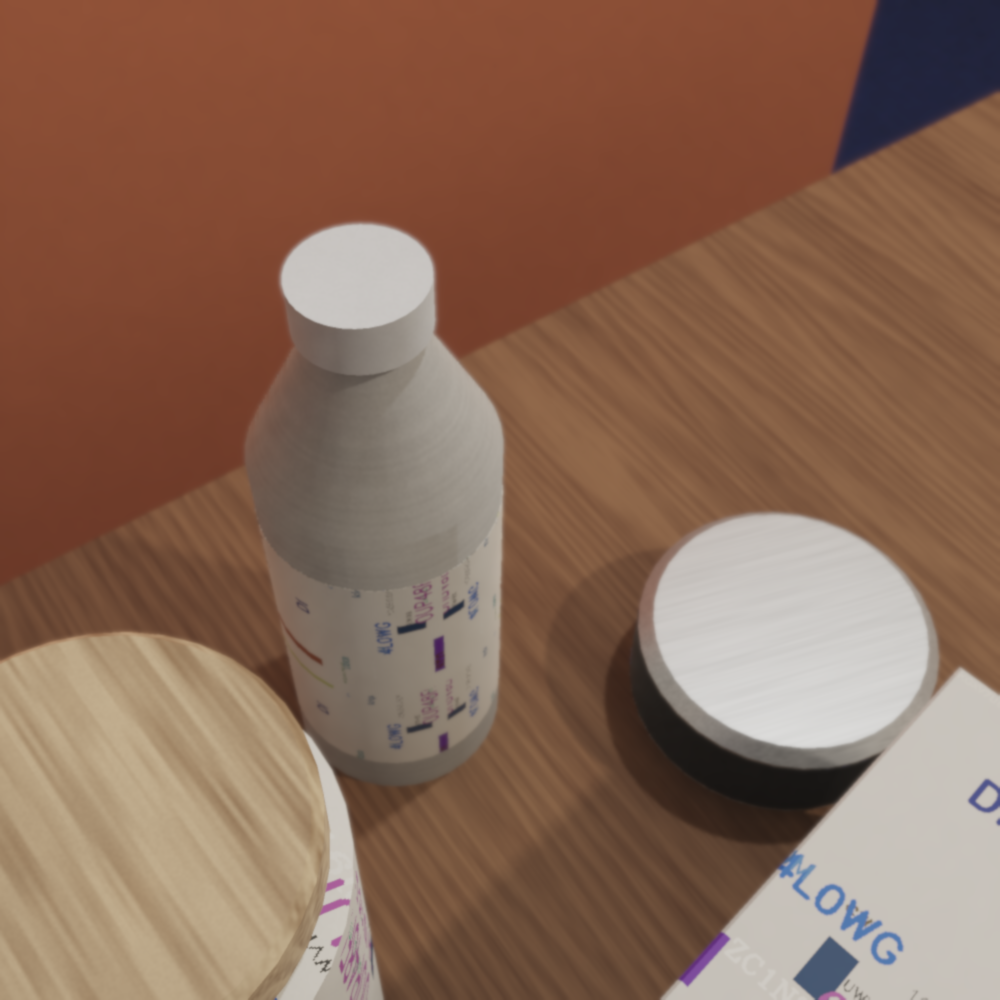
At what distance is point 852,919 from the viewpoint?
262 mm

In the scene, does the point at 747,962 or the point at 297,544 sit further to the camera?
the point at 297,544

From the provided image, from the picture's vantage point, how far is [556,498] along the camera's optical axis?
1.441ft

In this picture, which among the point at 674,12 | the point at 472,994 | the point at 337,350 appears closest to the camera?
the point at 337,350

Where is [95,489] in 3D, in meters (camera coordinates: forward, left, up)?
(0.656, 0.203, 0.005)

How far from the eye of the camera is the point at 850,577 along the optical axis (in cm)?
37.9

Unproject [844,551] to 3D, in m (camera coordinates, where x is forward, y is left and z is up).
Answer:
(0.384, -0.101, -0.015)

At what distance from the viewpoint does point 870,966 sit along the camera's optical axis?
25.6 centimetres

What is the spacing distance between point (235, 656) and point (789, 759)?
0.168 m

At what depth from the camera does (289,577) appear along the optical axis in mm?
304

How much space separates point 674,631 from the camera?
36.7 cm

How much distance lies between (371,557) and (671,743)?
12.8 cm

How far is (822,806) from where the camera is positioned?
0.368 m

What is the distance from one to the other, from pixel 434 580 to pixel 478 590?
2.2cm

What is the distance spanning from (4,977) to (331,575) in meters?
0.115

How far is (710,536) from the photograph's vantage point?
0.387 metres

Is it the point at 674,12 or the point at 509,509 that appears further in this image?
the point at 674,12

